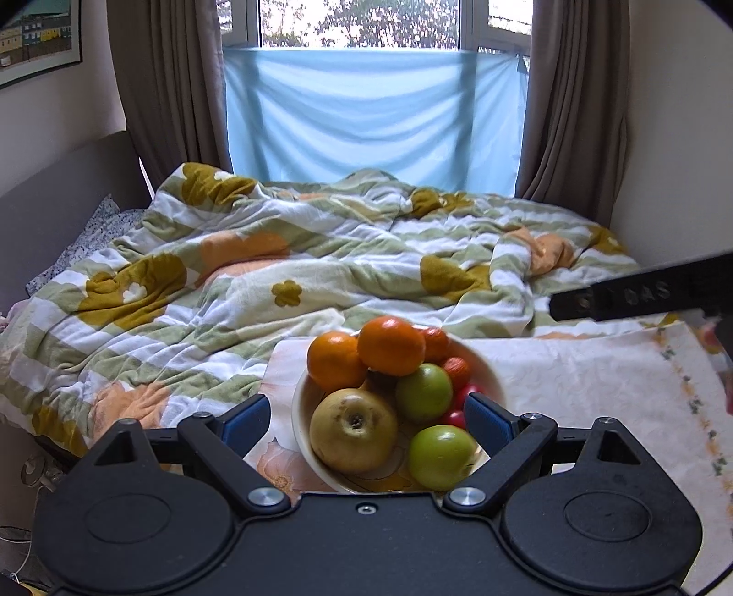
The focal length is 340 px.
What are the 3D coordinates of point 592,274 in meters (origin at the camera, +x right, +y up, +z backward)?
(0.637, 0.131, -0.811)

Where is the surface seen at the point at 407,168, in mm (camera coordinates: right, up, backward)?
(179, 667, -1386)

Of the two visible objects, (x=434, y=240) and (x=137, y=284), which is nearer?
(x=137, y=284)

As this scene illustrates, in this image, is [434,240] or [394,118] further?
[394,118]

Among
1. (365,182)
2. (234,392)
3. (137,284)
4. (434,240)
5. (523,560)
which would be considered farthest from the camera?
(365,182)

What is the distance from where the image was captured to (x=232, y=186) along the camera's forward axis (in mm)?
889

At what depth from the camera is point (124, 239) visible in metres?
0.80

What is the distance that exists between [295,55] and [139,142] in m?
0.77

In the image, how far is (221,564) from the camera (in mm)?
42

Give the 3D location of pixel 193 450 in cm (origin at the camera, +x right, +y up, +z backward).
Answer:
(-4.6, -3.4, -7.7)

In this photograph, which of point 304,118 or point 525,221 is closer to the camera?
point 525,221

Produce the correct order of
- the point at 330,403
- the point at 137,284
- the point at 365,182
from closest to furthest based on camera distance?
the point at 330,403
the point at 137,284
the point at 365,182

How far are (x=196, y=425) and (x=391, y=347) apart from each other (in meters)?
0.19

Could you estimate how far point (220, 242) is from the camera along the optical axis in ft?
2.60

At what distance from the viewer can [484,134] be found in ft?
4.17

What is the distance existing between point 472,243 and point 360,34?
1.01 m

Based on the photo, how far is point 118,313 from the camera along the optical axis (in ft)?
2.20

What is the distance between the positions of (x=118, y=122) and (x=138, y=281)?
3.213 ft

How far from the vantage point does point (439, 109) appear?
1.21m

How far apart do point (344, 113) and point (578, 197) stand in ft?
3.54

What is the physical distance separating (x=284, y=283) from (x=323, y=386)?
471 mm

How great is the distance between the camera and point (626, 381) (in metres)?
0.33

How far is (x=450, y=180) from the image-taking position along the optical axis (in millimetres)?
1414
